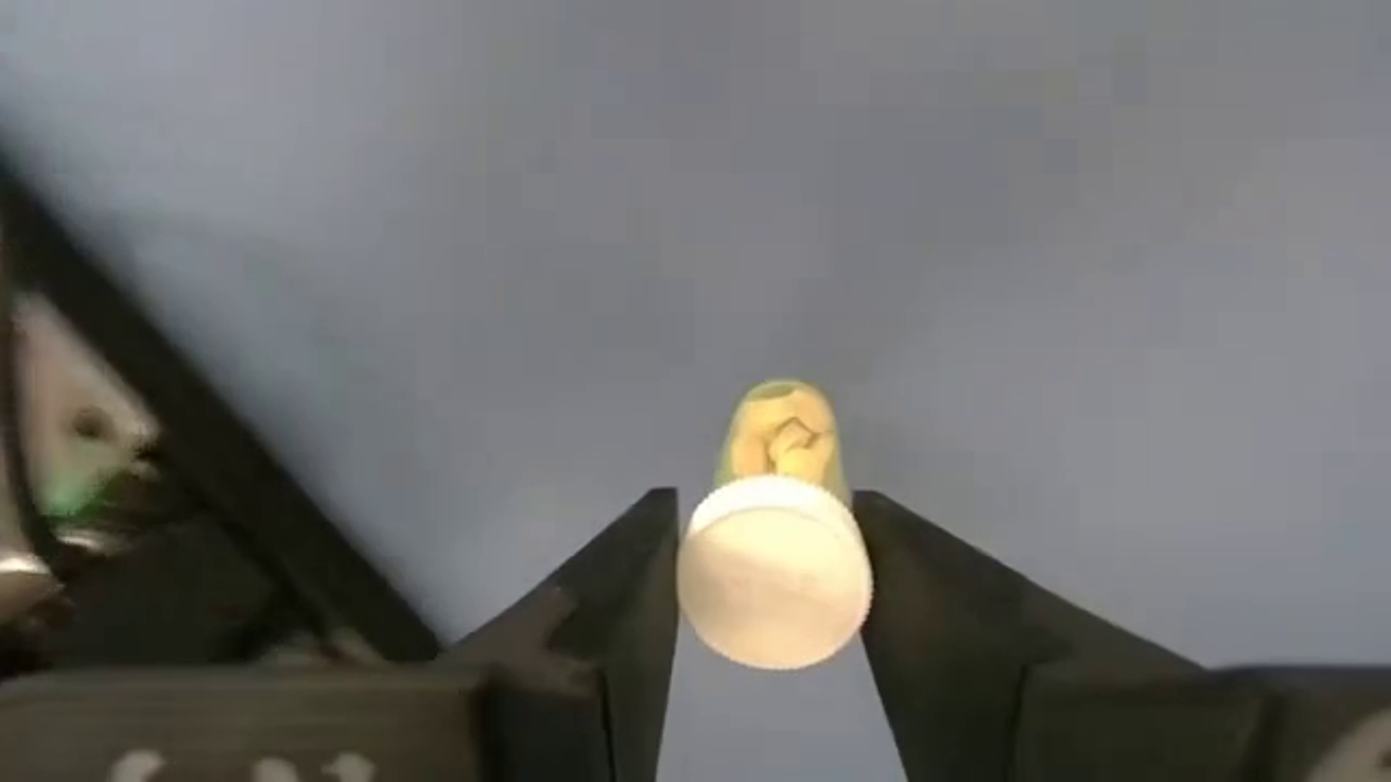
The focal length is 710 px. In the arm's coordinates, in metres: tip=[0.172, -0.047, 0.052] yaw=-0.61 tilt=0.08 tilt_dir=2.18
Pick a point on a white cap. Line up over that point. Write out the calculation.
White cap: pixel (774, 583)
Where the gripper would land: (766, 520)
Error right in the picture: about 0.000 m
Error up in the picture: about 0.002 m
Picture right, in the arm's axes = (cos(yaw), sin(yaw)) = (cos(-0.61), sin(-0.61)) = (0.820, -0.573)
Picture up, in the arm's axes = (-sin(yaw), cos(yaw)) = (0.573, 0.820)
Move = error right * picture right + error up * picture up = 0.000 * (0.820, -0.573) + 0.002 * (0.573, 0.820) = (0.001, 0.002) m
Target = tip + move = (0.172, -0.047) + (0.001, 0.002) = (0.173, -0.045) m
Length of the move = sqrt(0.001^2 + 0.002^2) = 0.002 m
Lined up before the move (within 0.02 m)? 0.002 < 0.02, so yes
